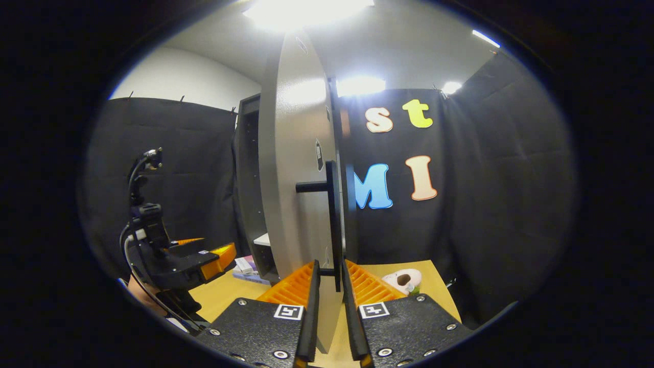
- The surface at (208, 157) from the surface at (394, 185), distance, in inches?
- Best guess: 50.9 inches.
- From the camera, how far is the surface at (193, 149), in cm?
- Somewhere near 82.9 centimeters.
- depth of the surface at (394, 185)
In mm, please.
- 876 millimeters from the camera.
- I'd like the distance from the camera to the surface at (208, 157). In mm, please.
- Its depth is about 957 millimeters.
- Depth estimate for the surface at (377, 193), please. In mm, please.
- I'd say 888 millimeters.
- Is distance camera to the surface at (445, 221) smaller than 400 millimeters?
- no
